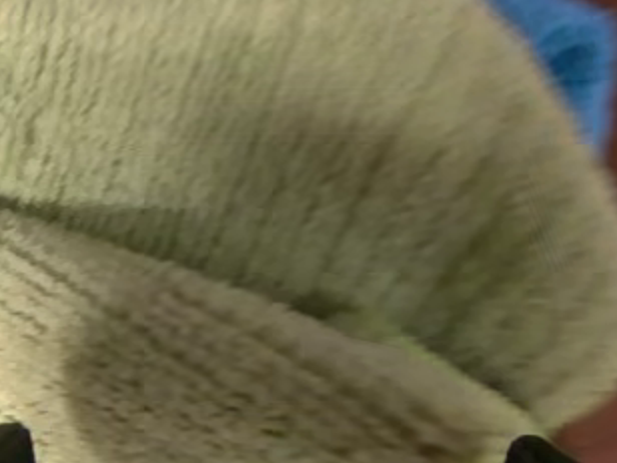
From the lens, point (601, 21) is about 13 cm away.
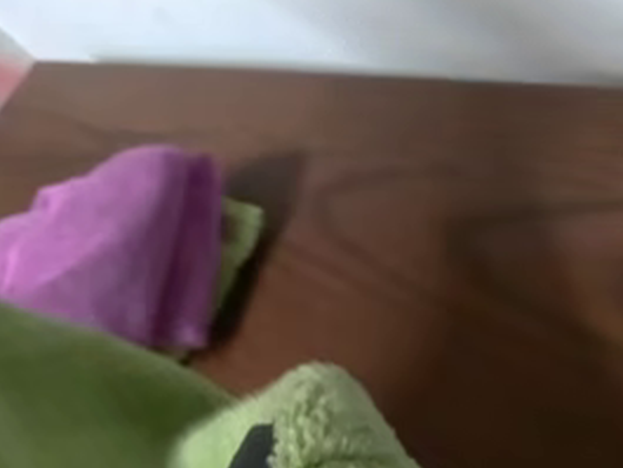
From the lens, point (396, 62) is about 55 cm away.
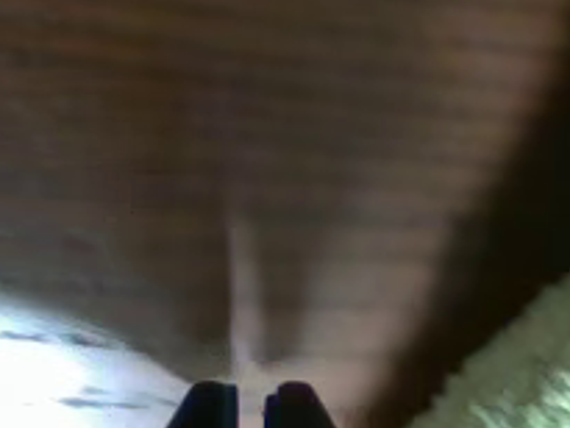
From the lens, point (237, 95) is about 9 cm away.
